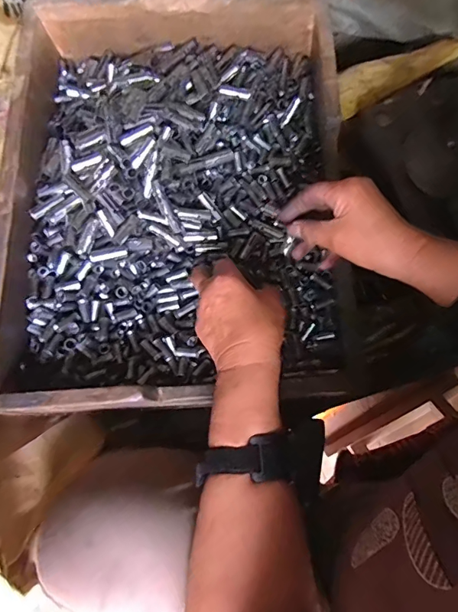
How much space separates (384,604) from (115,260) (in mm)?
394

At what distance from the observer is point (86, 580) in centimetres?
34.7

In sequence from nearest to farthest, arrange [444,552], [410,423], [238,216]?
[444,552] < [238,216] < [410,423]

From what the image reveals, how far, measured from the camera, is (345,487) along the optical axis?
1.600 ft

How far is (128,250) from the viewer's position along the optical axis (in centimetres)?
49.6

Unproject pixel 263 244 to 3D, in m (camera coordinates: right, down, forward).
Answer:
(0.041, -0.071, 0.523)

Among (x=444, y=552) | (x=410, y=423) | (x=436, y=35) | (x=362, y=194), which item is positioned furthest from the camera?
(x=410, y=423)

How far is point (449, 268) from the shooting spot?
1.187 ft

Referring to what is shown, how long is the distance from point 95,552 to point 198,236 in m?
0.32

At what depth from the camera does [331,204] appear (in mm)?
400

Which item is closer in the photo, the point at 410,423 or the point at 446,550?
the point at 446,550

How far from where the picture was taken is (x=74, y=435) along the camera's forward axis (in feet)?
1.71

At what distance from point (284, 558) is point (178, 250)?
0.33 metres

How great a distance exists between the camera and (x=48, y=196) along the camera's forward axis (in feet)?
1.63

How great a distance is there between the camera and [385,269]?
15.25 inches

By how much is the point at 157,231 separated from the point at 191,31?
0.796 feet

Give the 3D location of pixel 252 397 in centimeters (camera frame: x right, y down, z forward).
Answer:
(2.0, 7.4, 36.0)

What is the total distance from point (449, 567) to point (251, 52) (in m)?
0.55

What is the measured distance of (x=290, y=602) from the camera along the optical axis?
12.67 inches

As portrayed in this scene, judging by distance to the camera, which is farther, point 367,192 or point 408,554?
point 367,192

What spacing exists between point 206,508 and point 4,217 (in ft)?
1.09

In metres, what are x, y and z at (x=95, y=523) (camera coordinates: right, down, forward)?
(-0.105, 0.173, 0.362)
